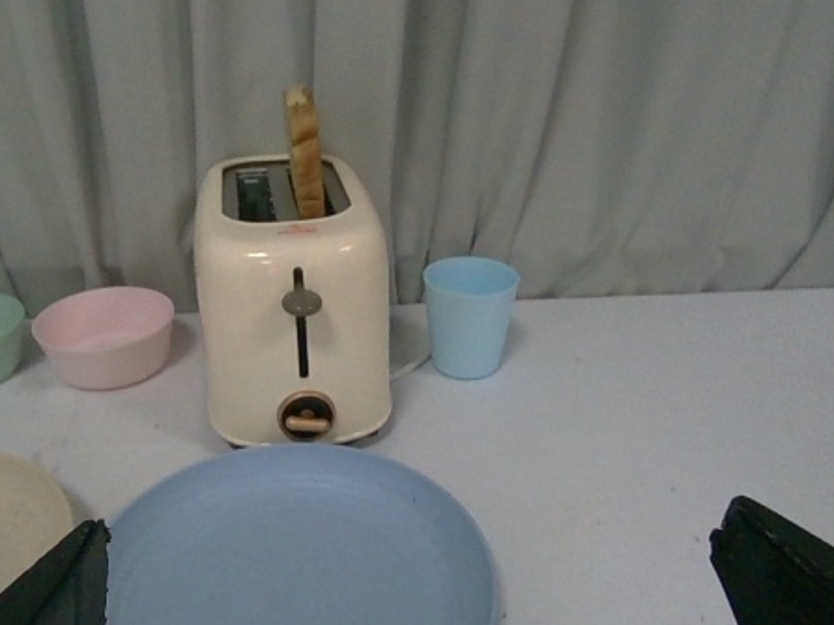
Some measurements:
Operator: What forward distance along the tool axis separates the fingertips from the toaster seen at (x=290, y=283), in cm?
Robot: ~34.1 cm
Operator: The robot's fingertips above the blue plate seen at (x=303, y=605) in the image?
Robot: yes
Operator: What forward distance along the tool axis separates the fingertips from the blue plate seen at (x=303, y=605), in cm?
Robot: ~21.1 cm
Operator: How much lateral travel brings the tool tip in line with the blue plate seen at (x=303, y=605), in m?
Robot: 0.019 m left
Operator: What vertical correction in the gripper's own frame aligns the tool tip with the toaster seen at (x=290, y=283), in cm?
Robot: 12.0 cm down
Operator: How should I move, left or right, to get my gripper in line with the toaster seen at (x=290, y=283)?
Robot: left
